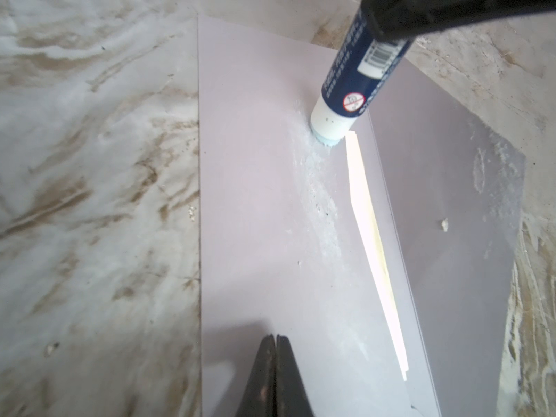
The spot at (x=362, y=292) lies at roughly 12 centimeters from the camera.
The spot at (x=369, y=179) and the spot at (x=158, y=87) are 13 centimeters apart.
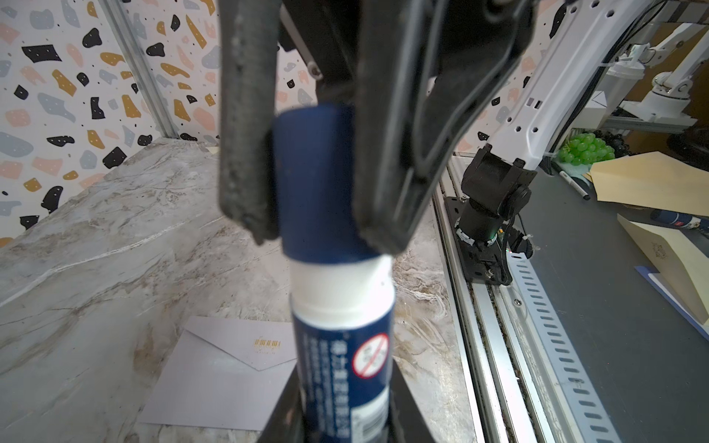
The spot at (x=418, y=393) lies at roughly 28 centimeters from the camera.
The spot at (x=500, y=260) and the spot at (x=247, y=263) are 41 centimeters apart.
